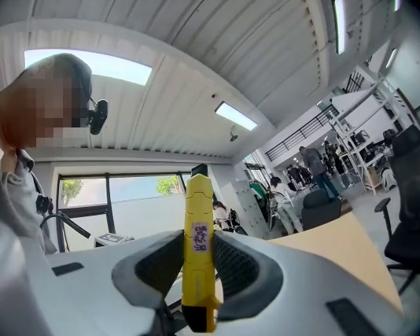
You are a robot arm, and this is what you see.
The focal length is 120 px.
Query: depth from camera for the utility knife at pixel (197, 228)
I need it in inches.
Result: It's about 4.0 inches away.
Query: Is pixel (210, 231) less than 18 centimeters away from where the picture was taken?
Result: Yes
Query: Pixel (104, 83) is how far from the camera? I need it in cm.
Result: I'd estimate 91.9 centimeters.
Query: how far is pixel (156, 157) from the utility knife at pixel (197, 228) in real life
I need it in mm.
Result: It's about 2575 millimeters.
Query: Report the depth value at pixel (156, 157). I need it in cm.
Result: It's 239.2 centimeters away.
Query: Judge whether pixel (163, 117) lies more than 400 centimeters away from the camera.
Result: No
